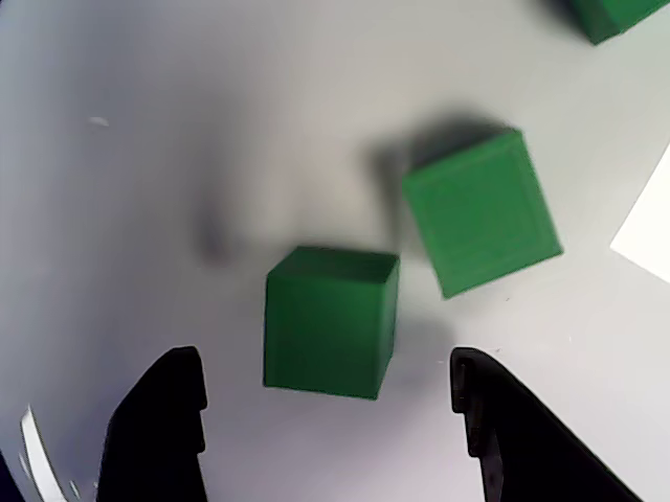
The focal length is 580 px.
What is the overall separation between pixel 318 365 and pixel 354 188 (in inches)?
1.52

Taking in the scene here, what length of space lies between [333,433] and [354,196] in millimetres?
55

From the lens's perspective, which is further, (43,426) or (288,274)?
(43,426)

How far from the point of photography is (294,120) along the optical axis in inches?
4.54

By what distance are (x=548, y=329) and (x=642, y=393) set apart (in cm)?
3.1

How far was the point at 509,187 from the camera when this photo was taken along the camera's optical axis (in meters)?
0.091

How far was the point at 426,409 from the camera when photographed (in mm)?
125

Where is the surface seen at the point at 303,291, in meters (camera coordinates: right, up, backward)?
(-0.012, -0.007, -0.096)

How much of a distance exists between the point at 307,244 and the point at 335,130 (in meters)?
0.024

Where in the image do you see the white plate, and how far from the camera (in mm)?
(654,232), 111 mm

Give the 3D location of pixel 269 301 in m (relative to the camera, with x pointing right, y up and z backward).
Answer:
(-0.018, -0.009, -0.096)

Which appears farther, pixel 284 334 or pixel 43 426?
pixel 43 426

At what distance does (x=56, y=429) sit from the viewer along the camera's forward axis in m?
0.140

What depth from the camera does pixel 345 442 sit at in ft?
0.420

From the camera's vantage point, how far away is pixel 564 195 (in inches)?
4.40

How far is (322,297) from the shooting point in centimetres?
9.5

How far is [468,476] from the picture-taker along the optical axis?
0.126 m
